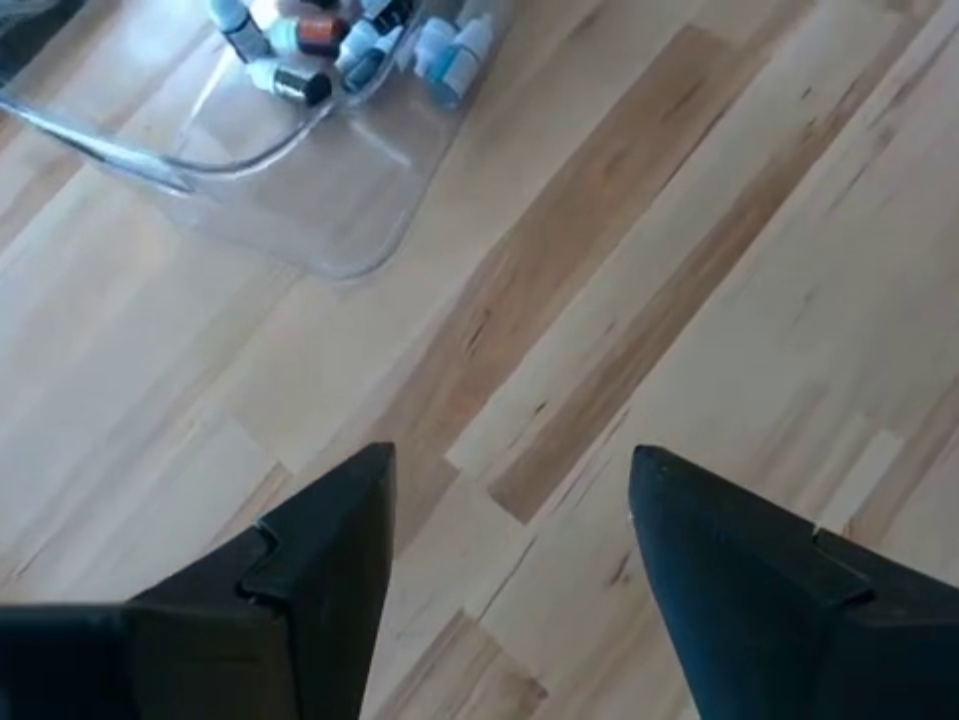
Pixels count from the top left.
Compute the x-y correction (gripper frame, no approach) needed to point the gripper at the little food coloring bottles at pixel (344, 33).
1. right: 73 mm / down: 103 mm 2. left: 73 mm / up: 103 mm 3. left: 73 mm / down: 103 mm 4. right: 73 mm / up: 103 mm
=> 2. left: 73 mm / up: 103 mm
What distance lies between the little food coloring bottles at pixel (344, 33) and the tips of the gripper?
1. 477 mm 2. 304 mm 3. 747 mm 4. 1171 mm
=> 2. 304 mm
